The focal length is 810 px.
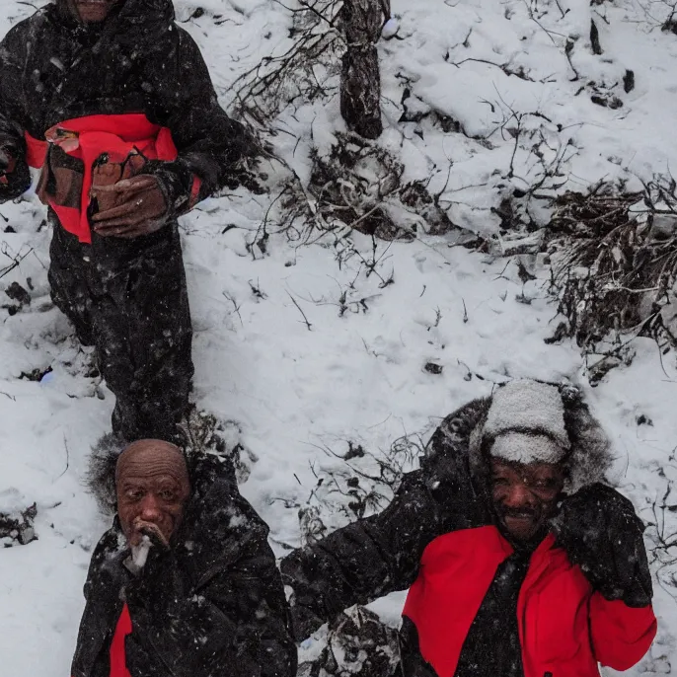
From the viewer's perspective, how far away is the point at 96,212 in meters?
3.36

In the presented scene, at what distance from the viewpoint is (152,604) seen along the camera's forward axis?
2417mm

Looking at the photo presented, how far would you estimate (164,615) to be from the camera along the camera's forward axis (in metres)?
2.40

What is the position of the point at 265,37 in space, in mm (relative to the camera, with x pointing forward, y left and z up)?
(6449, 591, 2449)

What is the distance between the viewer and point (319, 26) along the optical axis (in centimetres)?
611

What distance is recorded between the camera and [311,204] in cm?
532

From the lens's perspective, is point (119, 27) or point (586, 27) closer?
point (119, 27)

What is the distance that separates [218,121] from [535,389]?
196cm

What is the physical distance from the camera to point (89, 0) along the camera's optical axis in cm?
326

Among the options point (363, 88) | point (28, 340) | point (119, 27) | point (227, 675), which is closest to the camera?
point (227, 675)

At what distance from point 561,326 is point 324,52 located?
2395 millimetres

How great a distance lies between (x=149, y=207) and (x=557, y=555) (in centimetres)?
206

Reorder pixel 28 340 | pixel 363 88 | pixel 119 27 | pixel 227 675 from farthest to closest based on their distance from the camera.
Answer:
1. pixel 363 88
2. pixel 28 340
3. pixel 119 27
4. pixel 227 675

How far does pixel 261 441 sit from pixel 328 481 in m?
0.43

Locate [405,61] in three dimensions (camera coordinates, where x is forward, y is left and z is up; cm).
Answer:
(600, -50, 209)

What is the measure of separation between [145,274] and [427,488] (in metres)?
1.72

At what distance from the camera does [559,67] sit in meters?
6.06

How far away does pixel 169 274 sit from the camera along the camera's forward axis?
3734 millimetres

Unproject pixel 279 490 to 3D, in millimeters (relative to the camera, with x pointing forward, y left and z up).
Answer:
(4038, 292, -751)

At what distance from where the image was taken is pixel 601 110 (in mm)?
5799

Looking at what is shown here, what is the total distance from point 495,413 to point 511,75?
4190 mm

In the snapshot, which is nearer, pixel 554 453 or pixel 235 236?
pixel 554 453
